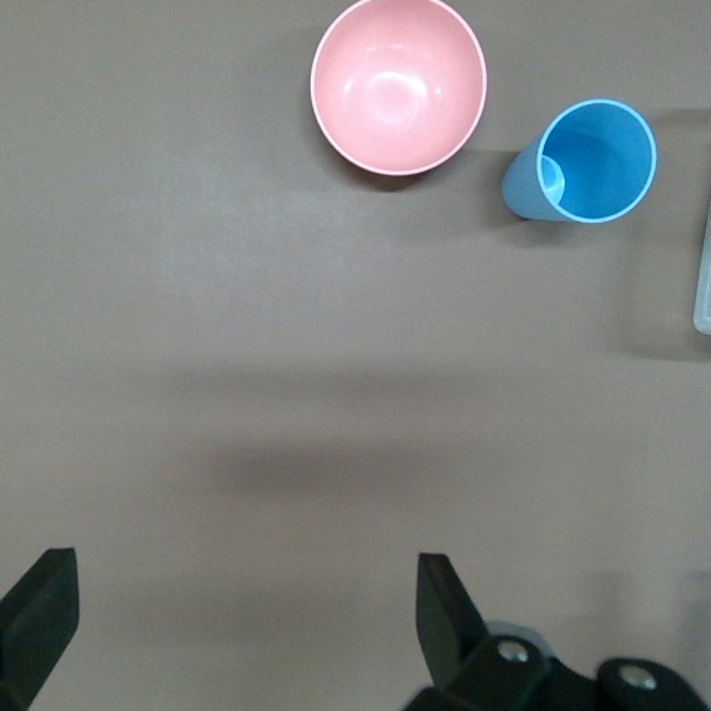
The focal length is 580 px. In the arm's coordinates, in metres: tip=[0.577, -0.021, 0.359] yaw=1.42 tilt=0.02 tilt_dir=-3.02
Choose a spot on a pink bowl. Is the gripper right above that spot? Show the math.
Pink bowl: pixel (398, 76)
Going straight down, the gripper lands at: (276, 382)
Gap right in the picture ~ 0.104 m
Gap up in the picture ~ 0.255 m
Picture right, in the arm's axes = (cos(yaw), sin(yaw)) = (cos(1.42), sin(1.42)) = (0.150, 0.989)
Picture up, in the arm's axes = (-sin(yaw), cos(yaw)) = (-0.989, 0.150)
Move = gap right * picture right + gap up * picture up = 0.104 * (0.150, 0.989) + 0.255 * (-0.989, 0.150) = (-0.237, 0.141) m
Goal = tip + move = (0.577, -0.021) + (-0.237, 0.141) = (0.340, 0.120) m
Length of the move = sqrt((-0.237)**2 + 0.141**2) = 0.276 m
Lined up (within 0.02 m)? 0.276 >= 0.02, so no
